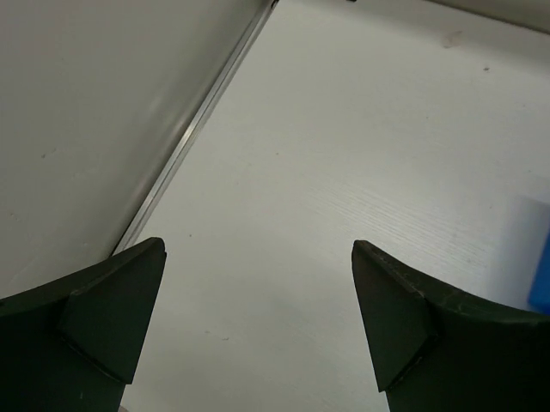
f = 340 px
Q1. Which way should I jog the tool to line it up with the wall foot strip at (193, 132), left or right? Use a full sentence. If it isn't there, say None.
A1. From the hand's current position, the wall foot strip at (193, 132) is to the left.

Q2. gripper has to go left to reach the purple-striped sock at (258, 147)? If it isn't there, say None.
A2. None

